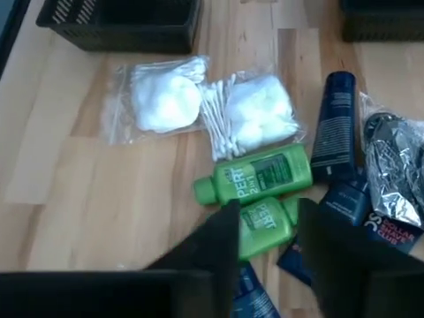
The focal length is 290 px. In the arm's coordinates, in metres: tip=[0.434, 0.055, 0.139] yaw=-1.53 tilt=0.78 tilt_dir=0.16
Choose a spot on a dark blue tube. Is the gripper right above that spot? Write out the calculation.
Dark blue tube: pixel (337, 115)
Where the gripper would land: (277, 248)
Offset right in the picture ≈ 0.056 m
Offset up in the picture ≈ 0.109 m
Picture right, in the arm's axes = (cos(yaw), sin(yaw)) = (cos(-1.53), sin(-1.53)) = (0.041, -0.999)
Picture up, in the arm's axes = (-sin(yaw), cos(yaw)) = (0.999, 0.041)
Move = offset right × picture right + offset up × picture up = 0.056 × (0.041, -0.999) + 0.109 × (0.999, 0.041) = (0.111, -0.051) m
Target = tip + move = (0.434, 0.055) + (0.111, -0.051) = (0.545, 0.004) m
Length of the move = √(0.111² + (-0.051)²) = 0.122 m
Lined up (within 0.02 m)? 0.122 ≥ 0.02, so no
